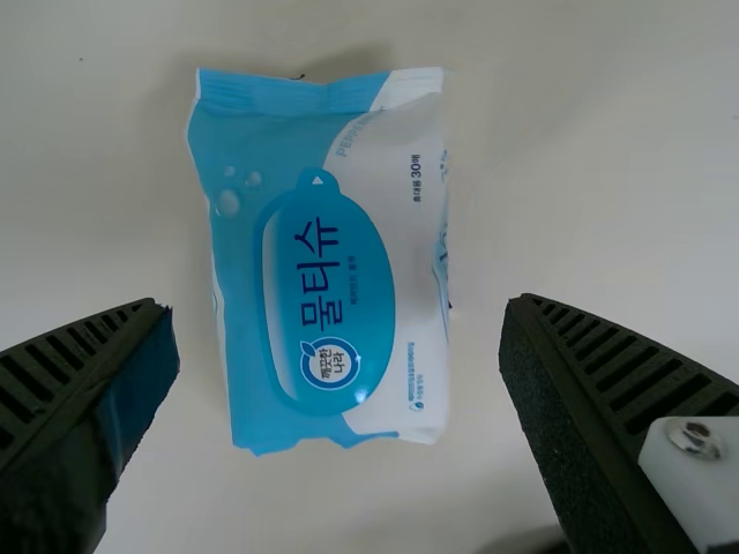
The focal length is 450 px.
### How far away from the viewer does the wet wipes pack at column 329, row 278 sit?
Approximately 5.2 inches

### In terms of distance to the camera, which is greater: the point at column 724, row 195 or the point at column 211, row 74?
The point at column 724, row 195

### Give me the depth of the point at column 327, row 358.
Approximately 5.5 inches

### Range to the point at column 680, row 217?
Approximately 7.3 inches

### Tell me the distance between the camera and the point at column 185, row 195.
Approximately 7.2 inches

### i need the depth for the point at column 582, row 305
Approximately 7.7 inches

### Q: distance between the wet wipes pack at column 329, row 278 and the point at column 724, row 195?
Approximately 6.7 inches

### Quick check: how far is the point at column 327, row 358 from the point at column 185, row 195?
Approximately 3.7 inches

